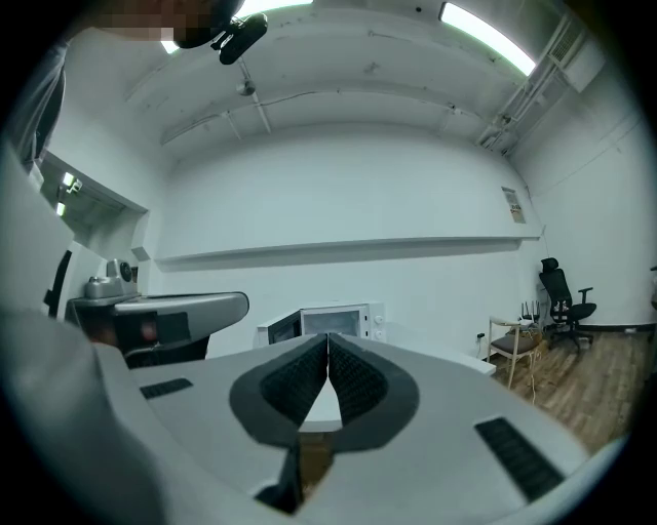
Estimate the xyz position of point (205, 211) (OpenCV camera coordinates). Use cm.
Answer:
(-131.8, -53.7, 135.4)

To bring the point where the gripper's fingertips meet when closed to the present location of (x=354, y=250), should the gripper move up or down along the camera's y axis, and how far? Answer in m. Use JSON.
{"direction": "up", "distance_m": 0.153}

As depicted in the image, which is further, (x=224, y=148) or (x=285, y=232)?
(x=224, y=148)

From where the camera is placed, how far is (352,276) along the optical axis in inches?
51.99

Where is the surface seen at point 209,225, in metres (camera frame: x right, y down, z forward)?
(-1.209, -0.374, 1.322)

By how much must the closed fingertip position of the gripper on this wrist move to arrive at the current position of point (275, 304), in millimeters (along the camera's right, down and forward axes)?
(-471, 321, 1203)

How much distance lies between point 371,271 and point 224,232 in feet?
4.624

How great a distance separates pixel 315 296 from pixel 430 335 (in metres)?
1.112

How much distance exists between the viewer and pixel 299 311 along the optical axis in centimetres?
67.2

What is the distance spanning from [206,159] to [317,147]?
1.495m

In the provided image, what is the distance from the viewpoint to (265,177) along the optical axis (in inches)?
54.47

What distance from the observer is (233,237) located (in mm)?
1282

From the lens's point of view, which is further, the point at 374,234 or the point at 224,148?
the point at 224,148

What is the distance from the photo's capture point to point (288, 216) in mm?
1291

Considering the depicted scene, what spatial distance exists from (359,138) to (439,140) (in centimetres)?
108.2

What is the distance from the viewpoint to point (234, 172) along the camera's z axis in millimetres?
1422

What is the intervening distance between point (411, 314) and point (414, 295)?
166 millimetres

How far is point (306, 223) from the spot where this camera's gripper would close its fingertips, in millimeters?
1241

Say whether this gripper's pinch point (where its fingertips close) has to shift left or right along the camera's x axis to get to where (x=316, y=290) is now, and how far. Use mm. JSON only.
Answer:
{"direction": "left", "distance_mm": 103}

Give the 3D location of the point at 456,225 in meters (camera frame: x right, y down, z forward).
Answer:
(1.205, -0.352, 1.214)

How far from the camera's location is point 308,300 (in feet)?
4.273

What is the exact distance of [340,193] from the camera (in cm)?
131.3

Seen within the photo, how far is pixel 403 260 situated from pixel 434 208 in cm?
58.9

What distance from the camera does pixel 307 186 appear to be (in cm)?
134.2
